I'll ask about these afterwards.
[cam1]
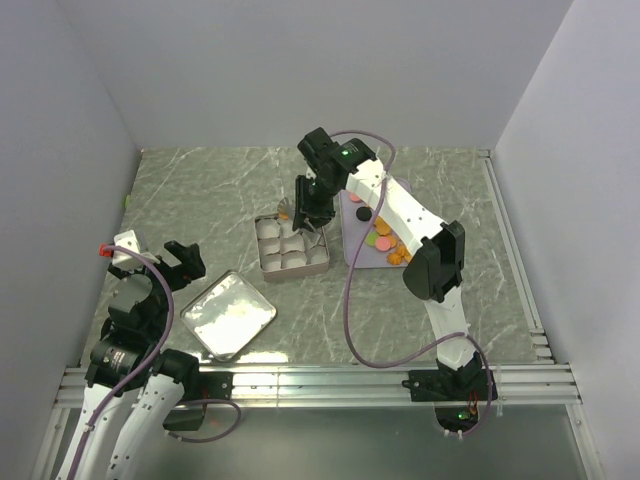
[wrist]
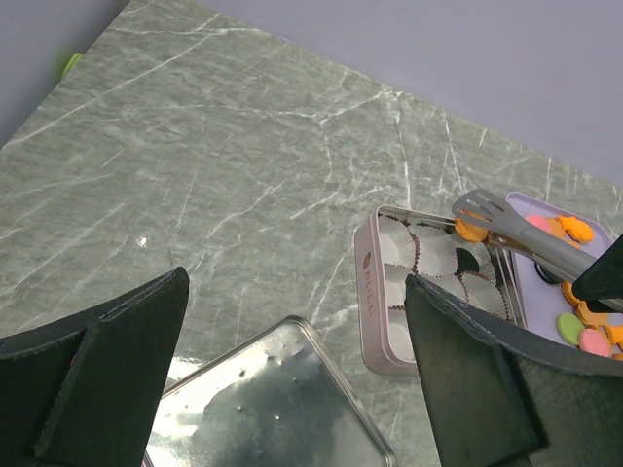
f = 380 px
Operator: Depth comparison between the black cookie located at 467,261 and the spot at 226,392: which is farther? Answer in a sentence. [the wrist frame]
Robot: Of the black cookie located at 467,261 and the spot at 226,392, the camera is farther from the black cookie located at 467,261.
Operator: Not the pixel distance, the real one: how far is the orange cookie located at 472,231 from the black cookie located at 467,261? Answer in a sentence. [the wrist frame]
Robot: The orange cookie located at 472,231 and the black cookie located at 467,261 are 68 millimetres apart.
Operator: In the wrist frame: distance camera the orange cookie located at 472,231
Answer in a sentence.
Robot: Seen from the camera, the orange cookie located at 472,231 lies at a depth of 437 millimetres.
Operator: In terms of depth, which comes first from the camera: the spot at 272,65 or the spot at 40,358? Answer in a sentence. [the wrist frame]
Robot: From the camera's viewpoint, the closer of the spot at 272,65 and the spot at 40,358 is the spot at 40,358.
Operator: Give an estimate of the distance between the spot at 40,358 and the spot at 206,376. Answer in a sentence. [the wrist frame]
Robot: The 3D distance between the spot at 40,358 and the spot at 206,376 comes to 302 millimetres.
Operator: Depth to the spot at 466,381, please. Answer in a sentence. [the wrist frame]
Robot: Looking through the camera, the spot at 466,381 is about 92 millimetres away.
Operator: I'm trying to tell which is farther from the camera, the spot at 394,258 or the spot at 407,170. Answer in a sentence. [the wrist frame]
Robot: Checking the spot at 394,258 against the spot at 407,170, the farther from the camera turns out to be the spot at 407,170.
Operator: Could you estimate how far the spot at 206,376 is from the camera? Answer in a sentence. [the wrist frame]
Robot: The spot at 206,376 has a depth from the camera of 349 millimetres.
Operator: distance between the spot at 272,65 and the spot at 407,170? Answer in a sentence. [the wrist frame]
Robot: The straight-line distance between the spot at 272,65 and the spot at 407,170 is 265 millimetres.
